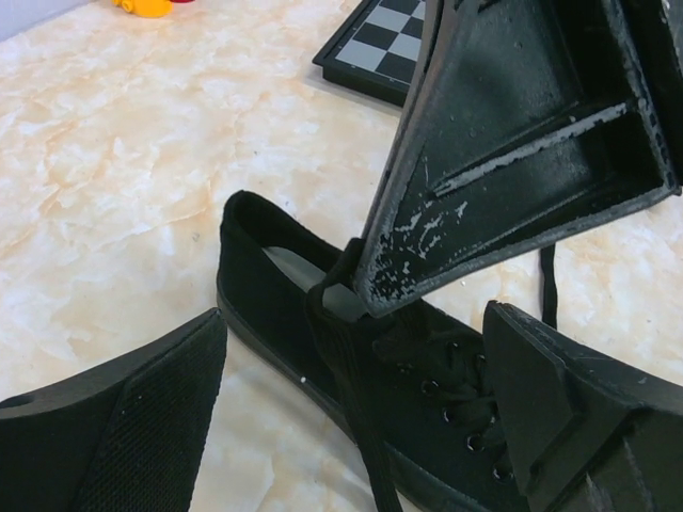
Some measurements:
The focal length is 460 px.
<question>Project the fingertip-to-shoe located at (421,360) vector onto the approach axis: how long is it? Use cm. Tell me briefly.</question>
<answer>About 2.3 cm, forward only.</answer>
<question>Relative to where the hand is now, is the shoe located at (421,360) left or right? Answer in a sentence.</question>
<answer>I'd say right.</answer>
